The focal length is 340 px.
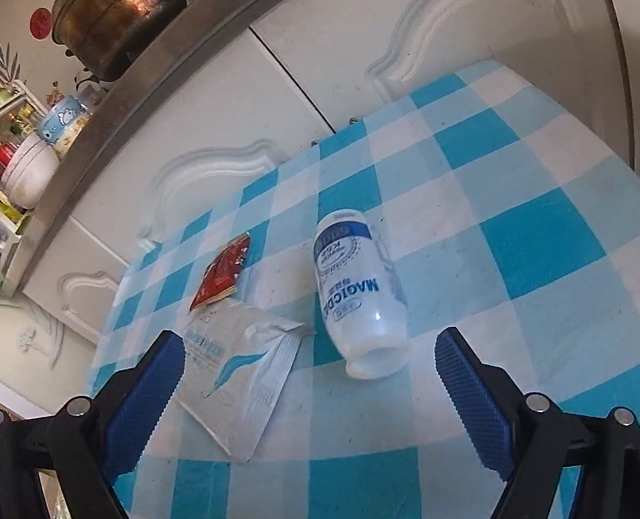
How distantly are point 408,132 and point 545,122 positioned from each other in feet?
0.413

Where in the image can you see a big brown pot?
(122, 12)

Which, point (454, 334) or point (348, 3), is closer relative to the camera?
point (454, 334)

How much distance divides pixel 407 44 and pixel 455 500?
0.374m

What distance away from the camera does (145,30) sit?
40.5 cm

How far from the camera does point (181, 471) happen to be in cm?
19.2

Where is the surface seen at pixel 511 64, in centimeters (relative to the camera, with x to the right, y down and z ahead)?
(22.1, -21.8, 30.0)

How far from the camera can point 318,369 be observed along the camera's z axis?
189 mm

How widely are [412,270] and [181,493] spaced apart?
21.2cm

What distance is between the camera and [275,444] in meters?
0.171

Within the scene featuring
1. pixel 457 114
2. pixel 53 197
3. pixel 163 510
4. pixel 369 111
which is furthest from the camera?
pixel 53 197

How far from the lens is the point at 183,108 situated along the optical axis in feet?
1.136

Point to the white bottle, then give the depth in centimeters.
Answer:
[358, 296], 15.2 centimeters

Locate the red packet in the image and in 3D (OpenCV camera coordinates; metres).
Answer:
(225, 273), at (-0.076, 0.012, 0.267)

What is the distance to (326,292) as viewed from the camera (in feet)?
0.545

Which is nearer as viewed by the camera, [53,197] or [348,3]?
[348,3]

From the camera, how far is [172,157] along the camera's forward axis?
15.46 inches

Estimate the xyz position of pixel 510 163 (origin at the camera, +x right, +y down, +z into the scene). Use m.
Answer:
(0.125, -0.061, 0.193)

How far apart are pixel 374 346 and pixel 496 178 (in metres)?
0.136

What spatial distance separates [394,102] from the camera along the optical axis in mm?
334

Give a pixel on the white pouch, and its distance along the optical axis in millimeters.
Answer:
[244,374], 189 millimeters
